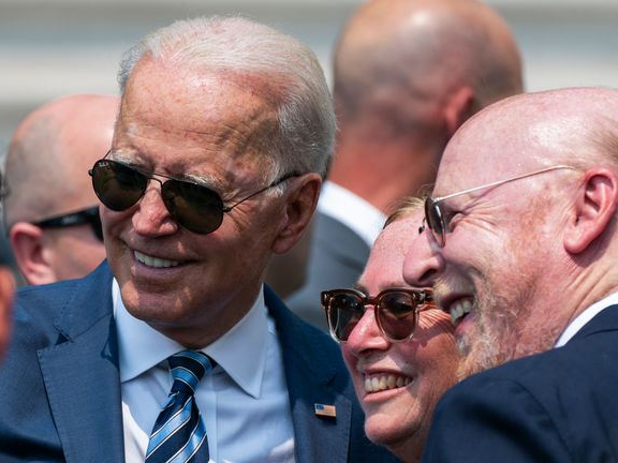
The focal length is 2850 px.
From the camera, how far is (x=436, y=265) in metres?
6.51

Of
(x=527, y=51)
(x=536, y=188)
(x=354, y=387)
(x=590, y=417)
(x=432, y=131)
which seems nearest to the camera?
(x=590, y=417)

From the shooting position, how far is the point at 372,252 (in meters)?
7.10

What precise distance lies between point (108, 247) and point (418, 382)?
0.80 metres

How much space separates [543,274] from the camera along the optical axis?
587cm

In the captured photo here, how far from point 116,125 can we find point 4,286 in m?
2.95

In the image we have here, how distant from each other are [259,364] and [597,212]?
139 centimetres

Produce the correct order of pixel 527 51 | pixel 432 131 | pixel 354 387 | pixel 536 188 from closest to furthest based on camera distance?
pixel 536 188
pixel 354 387
pixel 432 131
pixel 527 51

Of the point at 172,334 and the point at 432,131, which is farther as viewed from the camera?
the point at 432,131

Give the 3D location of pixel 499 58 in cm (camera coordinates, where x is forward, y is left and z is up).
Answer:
(1041, -70, 63)

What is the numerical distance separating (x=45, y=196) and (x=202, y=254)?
2.17 metres

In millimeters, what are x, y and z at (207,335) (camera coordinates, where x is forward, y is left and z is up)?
(6910, 246, -254)

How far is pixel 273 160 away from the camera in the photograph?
6.87 meters

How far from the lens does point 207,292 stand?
6683 millimetres

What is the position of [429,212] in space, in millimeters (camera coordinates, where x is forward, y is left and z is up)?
(6360, -270, 42)

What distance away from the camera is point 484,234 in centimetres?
604

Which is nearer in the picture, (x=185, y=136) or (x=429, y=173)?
(x=185, y=136)

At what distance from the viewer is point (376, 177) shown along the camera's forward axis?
1058 centimetres

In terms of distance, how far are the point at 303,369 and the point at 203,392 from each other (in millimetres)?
404

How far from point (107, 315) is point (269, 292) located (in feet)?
2.40

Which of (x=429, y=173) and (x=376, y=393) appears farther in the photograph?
(x=429, y=173)

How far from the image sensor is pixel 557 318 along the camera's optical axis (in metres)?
5.83

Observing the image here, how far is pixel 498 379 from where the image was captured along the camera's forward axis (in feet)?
16.4
